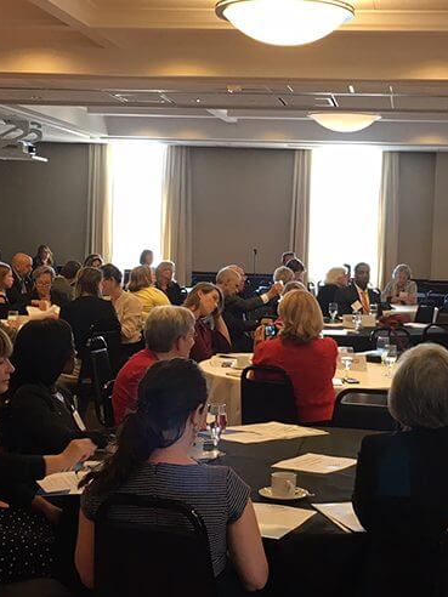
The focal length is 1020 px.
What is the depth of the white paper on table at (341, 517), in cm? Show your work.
Edges: (311, 505), (365, 530)
Actual span ≈ 18.4 cm
Apparent span = sqrt((365 - 311)^2 + (530 - 505)^2) = 60 px
Depth = focal length * actual span / apparent span = 1020 * 18.4 / 60 = 312.8 cm
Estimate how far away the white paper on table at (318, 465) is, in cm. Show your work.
Edges: (271, 467), (356, 459)
Actual span ≈ 31.8 cm
Apparent span = sqrt((356 - 271)^2 + (467 - 459)^2) = 85 px
Depth = focal length * actual span / apparent span = 1020 * 31.8 / 85 = 381.6 cm
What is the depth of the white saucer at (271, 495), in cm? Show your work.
Edges: (257, 493), (311, 494)
Actual span ≈ 17.6 cm
Apparent span = sqrt((311 - 257)^2 + (494 - 493)^2) = 54 px
Depth = focal length * actual span / apparent span = 1020 * 17.6 / 54 = 332.4 cm
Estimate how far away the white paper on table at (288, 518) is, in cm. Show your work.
Edges: (253, 505), (316, 513)
Actual span ≈ 19.3 cm
Apparent span = sqrt((316 - 253)^2 + (513 - 505)^2) = 64 px
Depth = focal length * actual span / apparent span = 1020 * 19.3 / 64 = 307.6 cm
